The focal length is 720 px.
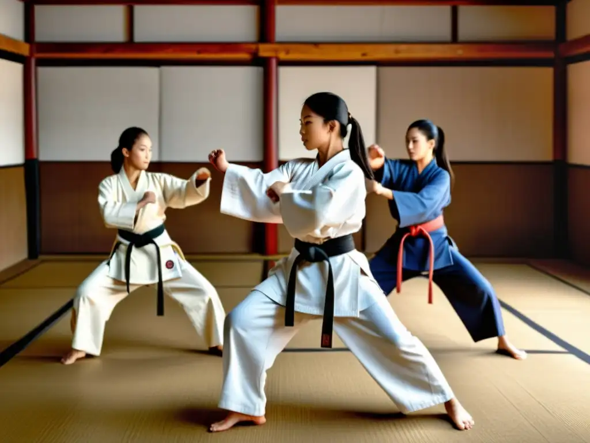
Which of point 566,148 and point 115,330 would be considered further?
point 566,148

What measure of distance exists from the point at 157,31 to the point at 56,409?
15.1ft

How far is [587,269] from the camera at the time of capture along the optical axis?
6.11 meters

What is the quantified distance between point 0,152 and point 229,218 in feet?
6.87

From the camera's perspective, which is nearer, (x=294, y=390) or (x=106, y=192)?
(x=294, y=390)

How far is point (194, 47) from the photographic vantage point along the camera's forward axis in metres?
6.52

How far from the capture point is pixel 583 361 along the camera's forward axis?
134 inches

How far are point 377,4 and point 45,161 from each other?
3.40 meters

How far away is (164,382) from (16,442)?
78 centimetres

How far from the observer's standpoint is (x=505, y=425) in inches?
103

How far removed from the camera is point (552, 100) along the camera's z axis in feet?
21.9

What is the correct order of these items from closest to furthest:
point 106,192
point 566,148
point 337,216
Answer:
point 337,216
point 106,192
point 566,148

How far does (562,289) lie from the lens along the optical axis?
519cm

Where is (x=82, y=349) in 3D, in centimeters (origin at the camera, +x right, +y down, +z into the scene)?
(-102, 61, 346)

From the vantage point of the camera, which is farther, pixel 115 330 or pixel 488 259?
pixel 488 259

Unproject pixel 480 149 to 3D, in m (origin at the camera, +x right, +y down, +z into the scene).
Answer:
(1.73, -0.67, 6.73)

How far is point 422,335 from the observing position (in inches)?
157

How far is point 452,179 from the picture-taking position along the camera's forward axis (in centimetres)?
379

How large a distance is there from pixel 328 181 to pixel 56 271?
13.3 ft

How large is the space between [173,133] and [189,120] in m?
0.19

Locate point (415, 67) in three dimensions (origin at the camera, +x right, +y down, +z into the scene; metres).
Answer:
(1.11, -1.42, 6.64)

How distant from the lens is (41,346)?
3.71 meters

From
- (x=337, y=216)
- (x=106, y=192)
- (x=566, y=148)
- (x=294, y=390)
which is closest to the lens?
(x=337, y=216)
